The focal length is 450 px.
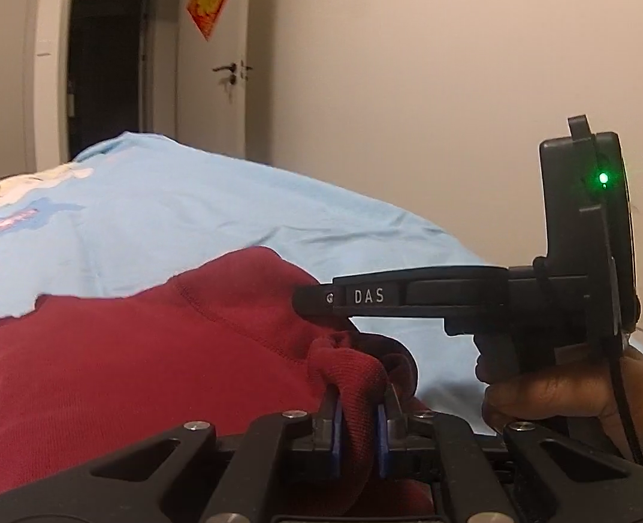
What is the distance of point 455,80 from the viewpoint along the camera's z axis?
150.8 centimetres

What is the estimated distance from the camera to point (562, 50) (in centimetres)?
111.6

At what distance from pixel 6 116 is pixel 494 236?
2786 millimetres

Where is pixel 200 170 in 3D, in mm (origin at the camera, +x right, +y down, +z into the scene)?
(-253, -190, 902)

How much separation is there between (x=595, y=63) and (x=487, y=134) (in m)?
0.484

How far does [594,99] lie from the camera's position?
3.529 ft

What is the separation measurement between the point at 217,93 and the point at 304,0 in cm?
70.7

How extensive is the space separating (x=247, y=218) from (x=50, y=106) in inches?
100.72

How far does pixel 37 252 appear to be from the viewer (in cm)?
51.7

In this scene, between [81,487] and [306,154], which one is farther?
[306,154]

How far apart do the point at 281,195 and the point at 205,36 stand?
7.220 ft

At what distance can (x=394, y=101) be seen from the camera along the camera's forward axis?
1.803 meters

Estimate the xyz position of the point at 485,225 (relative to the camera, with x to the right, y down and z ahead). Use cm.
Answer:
(58.6, -13.5, 154.6)

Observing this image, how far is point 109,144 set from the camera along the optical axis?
1.491 m

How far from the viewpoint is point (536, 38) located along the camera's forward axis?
1.180m

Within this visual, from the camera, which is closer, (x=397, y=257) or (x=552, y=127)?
(x=397, y=257)

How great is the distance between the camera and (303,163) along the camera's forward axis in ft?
8.145

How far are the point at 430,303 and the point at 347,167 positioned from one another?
204.5cm

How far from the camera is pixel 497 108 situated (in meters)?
1.384

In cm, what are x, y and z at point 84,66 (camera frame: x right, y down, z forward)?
(-234.3, -191.0, 364.8)

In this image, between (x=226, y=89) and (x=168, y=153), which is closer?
(x=168, y=153)

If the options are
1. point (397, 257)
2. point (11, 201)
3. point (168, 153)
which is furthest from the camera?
point (168, 153)

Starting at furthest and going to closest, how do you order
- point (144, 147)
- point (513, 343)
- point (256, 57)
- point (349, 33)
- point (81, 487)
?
point (256, 57) > point (349, 33) > point (144, 147) > point (513, 343) > point (81, 487)
